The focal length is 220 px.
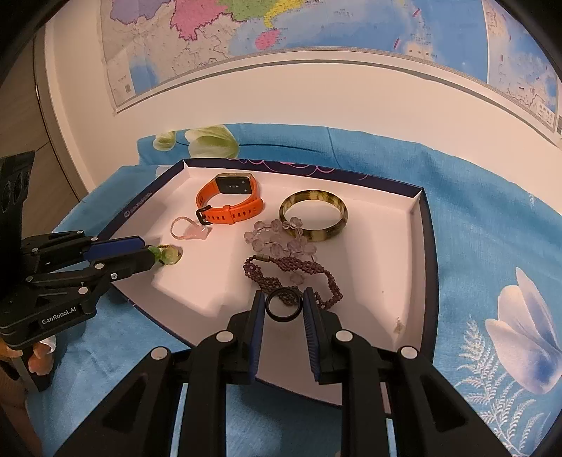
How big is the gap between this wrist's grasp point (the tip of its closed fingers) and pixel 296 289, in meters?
0.02

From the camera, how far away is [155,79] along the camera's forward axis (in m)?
0.28

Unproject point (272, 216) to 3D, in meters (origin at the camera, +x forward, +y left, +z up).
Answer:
(0.199, 0.009, 0.024)

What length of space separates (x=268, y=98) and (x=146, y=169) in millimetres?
262

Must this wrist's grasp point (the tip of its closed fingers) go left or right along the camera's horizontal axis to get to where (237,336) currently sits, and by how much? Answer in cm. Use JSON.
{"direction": "left", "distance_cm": 1.9}

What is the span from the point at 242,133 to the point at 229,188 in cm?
12.4

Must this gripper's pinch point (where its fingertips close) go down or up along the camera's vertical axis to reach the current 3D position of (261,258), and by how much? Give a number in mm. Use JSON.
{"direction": "up", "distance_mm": 25}

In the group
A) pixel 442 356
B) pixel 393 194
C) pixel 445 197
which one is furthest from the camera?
pixel 445 197

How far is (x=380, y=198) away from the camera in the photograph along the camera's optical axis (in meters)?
0.19

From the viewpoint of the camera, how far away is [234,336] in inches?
2.99

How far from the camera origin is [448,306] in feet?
0.39

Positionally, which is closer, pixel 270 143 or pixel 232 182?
pixel 232 182

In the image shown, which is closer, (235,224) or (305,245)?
(305,245)

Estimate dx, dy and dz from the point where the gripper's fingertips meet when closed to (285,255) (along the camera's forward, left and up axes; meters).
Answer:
(0.030, -0.001, 0.027)

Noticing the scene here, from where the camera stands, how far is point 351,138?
0.23 m

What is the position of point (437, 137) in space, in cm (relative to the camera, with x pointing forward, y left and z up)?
(18.9, -19.0, 12.8)

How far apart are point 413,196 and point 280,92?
21.4 cm

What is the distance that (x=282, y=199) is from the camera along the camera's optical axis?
0.696 ft

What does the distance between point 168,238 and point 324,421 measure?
0.671ft

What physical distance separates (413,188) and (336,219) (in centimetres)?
8.2

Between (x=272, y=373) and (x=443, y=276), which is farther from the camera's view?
(x=443, y=276)

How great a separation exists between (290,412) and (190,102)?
0.44m

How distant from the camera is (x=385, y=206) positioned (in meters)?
0.19

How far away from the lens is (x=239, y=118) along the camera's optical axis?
292 mm

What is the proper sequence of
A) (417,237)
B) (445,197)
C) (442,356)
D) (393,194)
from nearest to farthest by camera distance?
(442,356) < (417,237) < (393,194) < (445,197)

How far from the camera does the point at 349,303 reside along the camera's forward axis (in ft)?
0.44

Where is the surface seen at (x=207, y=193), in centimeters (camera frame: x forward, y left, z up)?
(22.1, 8.3, 5.5)
